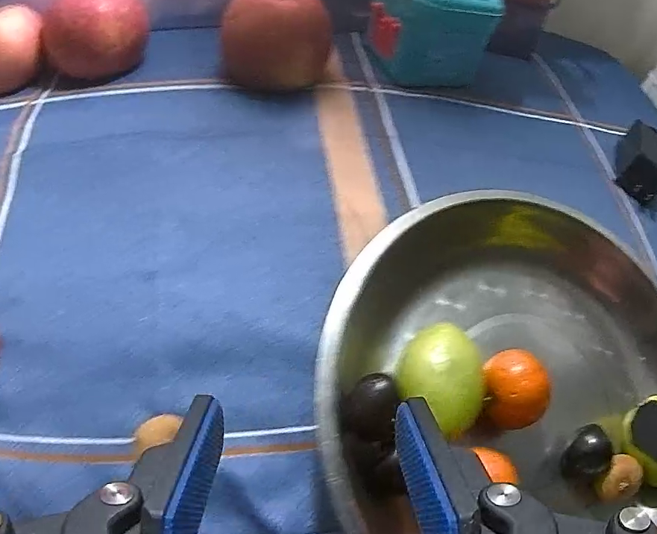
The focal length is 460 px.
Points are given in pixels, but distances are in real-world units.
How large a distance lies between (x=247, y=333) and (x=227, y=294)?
2.2 cm

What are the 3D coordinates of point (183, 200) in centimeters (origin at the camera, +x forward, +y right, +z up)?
(23.4, -7.7, 3.6)

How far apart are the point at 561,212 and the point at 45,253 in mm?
284

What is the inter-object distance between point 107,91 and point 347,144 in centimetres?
16.8

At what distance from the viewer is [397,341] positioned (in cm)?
21.5

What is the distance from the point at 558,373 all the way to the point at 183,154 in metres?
0.244

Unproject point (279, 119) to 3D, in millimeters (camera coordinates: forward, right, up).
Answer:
(276, -30, 93)

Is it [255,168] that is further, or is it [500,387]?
[255,168]

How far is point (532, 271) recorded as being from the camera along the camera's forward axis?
0.250 metres

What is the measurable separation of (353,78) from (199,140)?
12.9cm

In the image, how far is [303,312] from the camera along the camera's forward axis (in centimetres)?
21.1

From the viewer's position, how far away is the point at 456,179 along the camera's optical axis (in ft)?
0.909

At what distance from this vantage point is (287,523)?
0.536 ft

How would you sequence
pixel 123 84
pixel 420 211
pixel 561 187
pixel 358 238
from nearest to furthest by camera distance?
1. pixel 420 211
2. pixel 358 238
3. pixel 123 84
4. pixel 561 187

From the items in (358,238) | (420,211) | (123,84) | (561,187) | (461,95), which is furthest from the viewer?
(461,95)

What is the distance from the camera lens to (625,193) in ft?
1.044

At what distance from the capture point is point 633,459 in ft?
0.598

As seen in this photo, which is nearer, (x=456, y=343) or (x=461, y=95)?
(x=456, y=343)

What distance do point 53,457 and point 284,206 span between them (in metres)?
0.169

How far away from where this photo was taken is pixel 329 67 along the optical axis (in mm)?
319

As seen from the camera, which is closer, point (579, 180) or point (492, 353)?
point (492, 353)

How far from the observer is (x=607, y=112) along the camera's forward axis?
1.253ft

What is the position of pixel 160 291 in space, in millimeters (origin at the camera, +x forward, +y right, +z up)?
(205, -79, -11)
